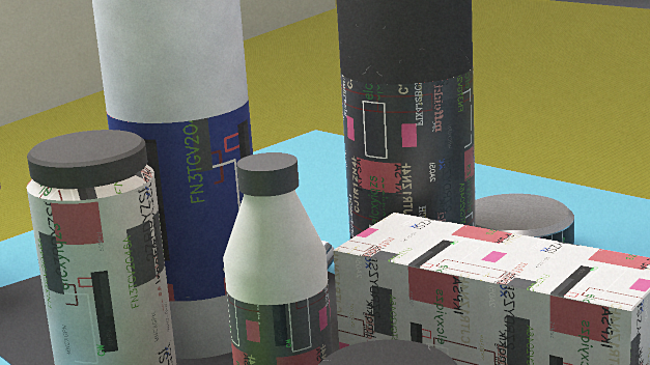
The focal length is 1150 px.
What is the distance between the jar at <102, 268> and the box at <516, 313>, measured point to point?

around 22.9 cm

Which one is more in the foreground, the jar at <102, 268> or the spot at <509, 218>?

the jar at <102, 268>

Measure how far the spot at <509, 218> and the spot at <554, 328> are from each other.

around 21.8 cm

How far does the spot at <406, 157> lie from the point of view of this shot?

around 74.4 cm

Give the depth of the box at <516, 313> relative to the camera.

around 63.0 cm

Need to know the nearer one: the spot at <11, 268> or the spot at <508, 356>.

the spot at <508, 356>

